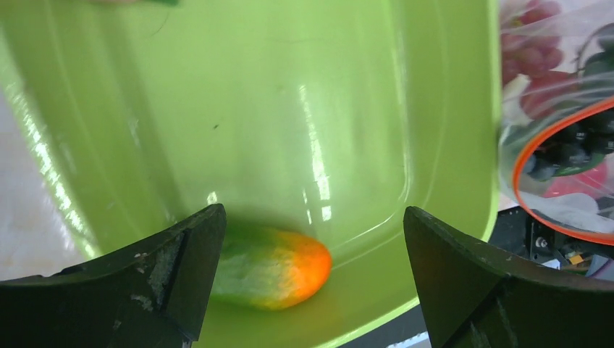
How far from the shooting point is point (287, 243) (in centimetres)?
23.3

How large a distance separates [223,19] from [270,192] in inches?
5.36

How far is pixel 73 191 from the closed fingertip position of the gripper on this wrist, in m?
0.116

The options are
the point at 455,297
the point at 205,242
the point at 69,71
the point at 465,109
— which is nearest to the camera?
the point at 455,297

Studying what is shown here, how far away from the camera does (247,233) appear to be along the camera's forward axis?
22.7 centimetres

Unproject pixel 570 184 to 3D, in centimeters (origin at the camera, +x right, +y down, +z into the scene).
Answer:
(18.8, 0.8, 22.6)

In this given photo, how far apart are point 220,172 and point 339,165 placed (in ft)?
0.338

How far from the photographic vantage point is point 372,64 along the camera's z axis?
0.900ft

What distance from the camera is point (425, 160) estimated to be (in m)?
0.297

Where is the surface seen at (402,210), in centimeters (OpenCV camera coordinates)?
(9.0, 3.7, 31.3)

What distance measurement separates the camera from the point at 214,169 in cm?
24.4

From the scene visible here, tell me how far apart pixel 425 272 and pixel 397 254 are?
0.174 meters

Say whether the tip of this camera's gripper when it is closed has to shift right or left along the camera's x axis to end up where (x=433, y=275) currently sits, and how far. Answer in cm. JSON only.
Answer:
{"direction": "right", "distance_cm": 4.3}

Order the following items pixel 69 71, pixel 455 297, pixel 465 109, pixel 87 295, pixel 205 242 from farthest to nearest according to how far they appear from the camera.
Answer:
1. pixel 465 109
2. pixel 69 71
3. pixel 205 242
4. pixel 455 297
5. pixel 87 295

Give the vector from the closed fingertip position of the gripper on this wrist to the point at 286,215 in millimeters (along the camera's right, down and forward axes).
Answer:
(-22, 17, 123)

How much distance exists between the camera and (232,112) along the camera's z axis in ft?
0.791

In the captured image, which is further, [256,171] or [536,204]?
[256,171]

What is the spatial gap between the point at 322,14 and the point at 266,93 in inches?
3.09

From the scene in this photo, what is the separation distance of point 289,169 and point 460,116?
0.148 m

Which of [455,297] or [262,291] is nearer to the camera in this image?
[455,297]

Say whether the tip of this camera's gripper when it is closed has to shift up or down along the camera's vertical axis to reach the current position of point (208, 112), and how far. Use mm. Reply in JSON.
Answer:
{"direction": "up", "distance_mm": 66}

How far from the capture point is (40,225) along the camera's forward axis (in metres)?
0.211

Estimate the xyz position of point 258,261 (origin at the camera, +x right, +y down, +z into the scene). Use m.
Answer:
(-0.037, 0.061, 0.218)

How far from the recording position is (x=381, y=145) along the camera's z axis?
0.293 metres

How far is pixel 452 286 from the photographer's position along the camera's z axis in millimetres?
96

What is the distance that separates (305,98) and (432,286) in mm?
186

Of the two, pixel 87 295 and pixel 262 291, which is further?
pixel 262 291
